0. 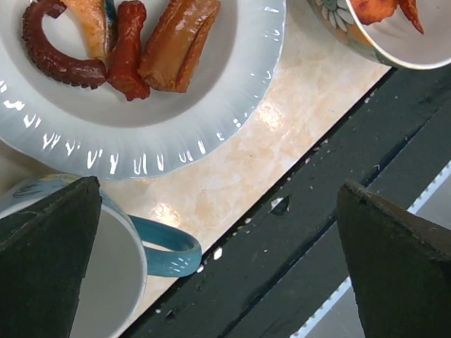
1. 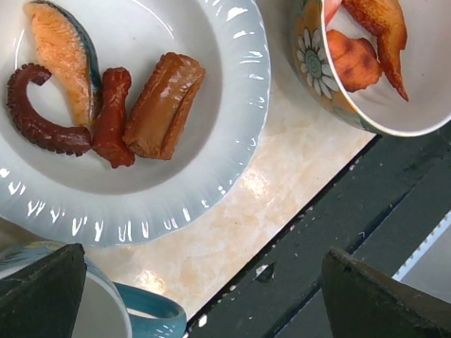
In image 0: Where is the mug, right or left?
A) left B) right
A
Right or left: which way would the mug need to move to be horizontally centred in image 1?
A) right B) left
A
